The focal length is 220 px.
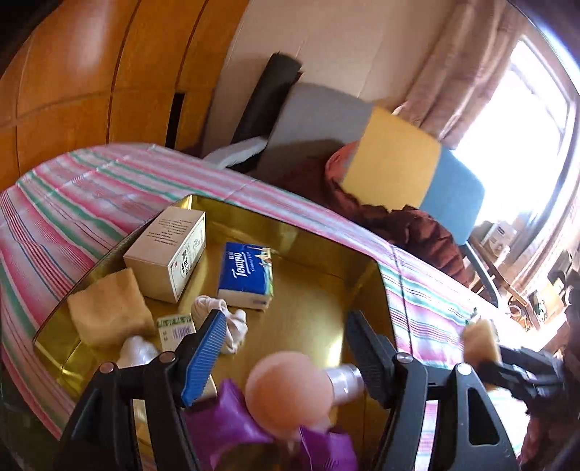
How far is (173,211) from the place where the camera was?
0.748ft

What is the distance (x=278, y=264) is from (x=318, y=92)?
0.922 m

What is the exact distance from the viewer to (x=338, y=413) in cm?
16.0

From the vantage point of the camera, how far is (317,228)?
1.322 feet

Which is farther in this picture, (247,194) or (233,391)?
(247,194)

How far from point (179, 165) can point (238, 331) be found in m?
0.439

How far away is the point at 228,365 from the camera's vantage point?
0.568ft

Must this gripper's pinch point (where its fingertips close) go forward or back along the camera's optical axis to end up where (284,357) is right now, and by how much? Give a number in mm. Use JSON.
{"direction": "forward", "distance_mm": 31}

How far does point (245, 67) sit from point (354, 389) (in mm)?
1450

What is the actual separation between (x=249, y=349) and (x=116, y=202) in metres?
0.314

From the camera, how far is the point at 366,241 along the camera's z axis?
431 millimetres

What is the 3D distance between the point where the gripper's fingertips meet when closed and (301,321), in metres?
0.113

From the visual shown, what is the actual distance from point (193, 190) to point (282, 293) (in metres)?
0.264

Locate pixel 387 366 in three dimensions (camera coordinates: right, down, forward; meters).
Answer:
(0.038, 0.043, 0.069)

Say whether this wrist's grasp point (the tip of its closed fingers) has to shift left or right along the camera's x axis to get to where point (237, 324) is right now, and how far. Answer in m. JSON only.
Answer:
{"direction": "left", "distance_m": 0.039}

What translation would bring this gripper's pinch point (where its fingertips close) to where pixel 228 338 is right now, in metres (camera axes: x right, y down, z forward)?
(-0.046, 0.034, 0.036)

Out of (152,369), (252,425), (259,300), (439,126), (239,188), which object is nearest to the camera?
(152,369)

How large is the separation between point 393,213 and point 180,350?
2.482 ft

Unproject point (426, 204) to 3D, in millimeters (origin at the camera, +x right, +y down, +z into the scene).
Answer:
(663, -223, 875)

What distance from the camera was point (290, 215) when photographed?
0.409 metres

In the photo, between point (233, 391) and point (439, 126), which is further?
point (439, 126)

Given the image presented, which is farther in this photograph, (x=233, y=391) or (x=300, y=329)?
(x=300, y=329)

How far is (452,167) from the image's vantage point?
794 millimetres

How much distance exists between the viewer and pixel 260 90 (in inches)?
34.69

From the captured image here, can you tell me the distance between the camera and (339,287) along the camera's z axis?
29.7cm

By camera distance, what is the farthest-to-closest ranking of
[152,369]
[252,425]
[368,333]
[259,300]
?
1. [259,300]
2. [252,425]
3. [368,333]
4. [152,369]

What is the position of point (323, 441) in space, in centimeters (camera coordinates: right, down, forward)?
(2.5, 12.4, 10.5)
